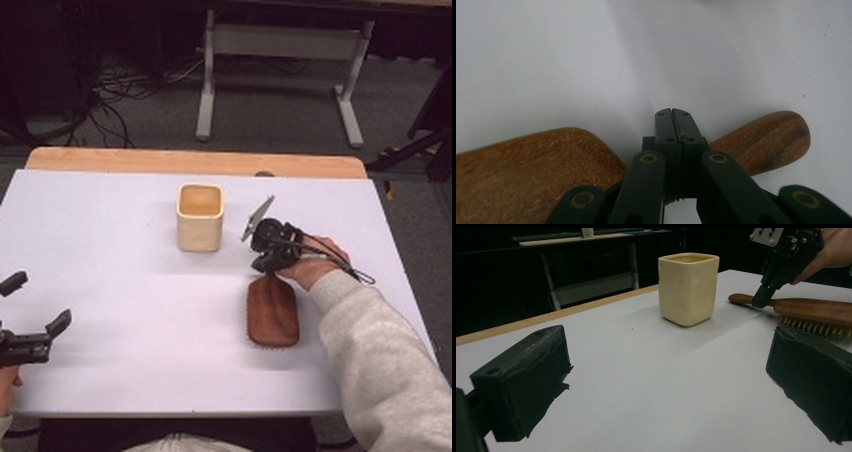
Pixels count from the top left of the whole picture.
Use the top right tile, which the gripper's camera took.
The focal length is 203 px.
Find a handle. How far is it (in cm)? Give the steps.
Pixel: (764, 140)
Edges: (751, 122), (774, 168)
Apparent size = √((774 - 751)² + (168 - 122)²) = 51 px
Physical size ≈ 2.6 cm
Distance = focal length · physical size / apparent size = 203 · 2.6 / 51 = 10.3 cm
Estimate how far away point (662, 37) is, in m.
0.124
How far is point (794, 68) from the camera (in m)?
0.131
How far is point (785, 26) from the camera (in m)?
0.132
